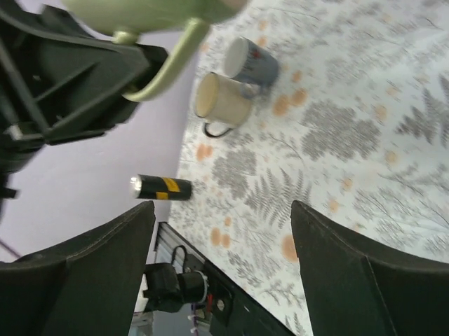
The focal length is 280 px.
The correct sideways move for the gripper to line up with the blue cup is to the right.
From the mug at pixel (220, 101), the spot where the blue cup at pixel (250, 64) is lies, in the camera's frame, 4.8 cm right, 4.5 cm up and 6.0 cm back.
